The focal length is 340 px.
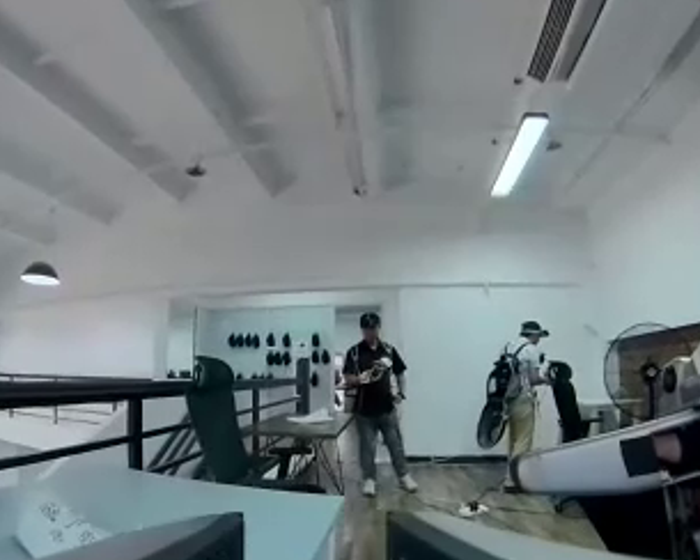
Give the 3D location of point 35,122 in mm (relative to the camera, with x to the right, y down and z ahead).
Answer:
(-3410, -1941, 2968)

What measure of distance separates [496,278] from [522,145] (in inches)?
77.35

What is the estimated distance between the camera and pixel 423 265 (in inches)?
177.73

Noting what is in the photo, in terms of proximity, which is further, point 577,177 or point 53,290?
point 53,290

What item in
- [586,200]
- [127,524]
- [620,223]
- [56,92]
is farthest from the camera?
[586,200]

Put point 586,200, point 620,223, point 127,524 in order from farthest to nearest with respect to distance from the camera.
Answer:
point 586,200 → point 620,223 → point 127,524

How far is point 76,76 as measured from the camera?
270.5cm

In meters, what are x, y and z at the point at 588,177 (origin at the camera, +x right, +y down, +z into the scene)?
(2.859, -1.317, 3.831)

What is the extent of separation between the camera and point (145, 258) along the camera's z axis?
4931 mm

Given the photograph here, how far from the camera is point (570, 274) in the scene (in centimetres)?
425.3

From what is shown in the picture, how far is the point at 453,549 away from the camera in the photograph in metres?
0.06

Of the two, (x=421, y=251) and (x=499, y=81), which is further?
(x=421, y=251)

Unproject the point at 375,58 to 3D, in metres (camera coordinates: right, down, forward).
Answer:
(0.230, -1.882, 2.800)

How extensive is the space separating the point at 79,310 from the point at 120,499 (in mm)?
5672

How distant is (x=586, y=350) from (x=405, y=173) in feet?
10.62

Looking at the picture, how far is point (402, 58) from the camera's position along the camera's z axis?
280.7 centimetres

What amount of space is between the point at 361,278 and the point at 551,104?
2860mm

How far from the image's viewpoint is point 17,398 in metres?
0.70

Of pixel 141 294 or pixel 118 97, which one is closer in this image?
pixel 118 97

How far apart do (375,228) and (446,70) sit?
7.281 feet

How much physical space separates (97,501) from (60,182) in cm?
519.3

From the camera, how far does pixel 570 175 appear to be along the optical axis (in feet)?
12.81

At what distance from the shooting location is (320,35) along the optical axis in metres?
2.40
